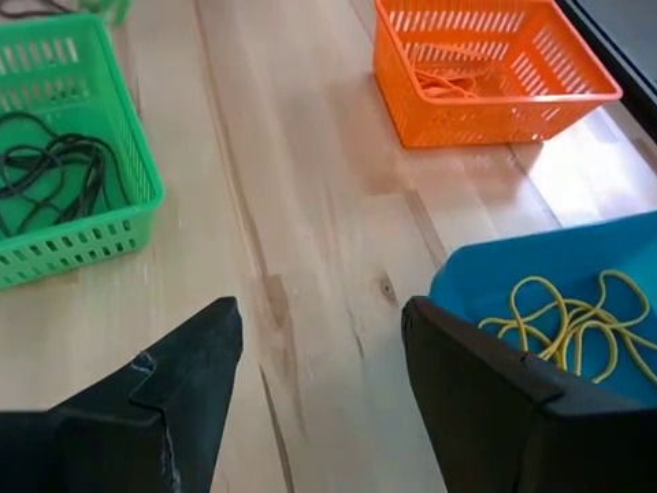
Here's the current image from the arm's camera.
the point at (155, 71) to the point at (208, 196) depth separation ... 4.4 cm
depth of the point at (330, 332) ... 24.9 cm
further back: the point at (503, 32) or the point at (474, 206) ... The point at (503, 32)
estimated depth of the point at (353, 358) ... 24.5 cm
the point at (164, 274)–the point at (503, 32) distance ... 33.0 cm
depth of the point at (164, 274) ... 24.5 cm
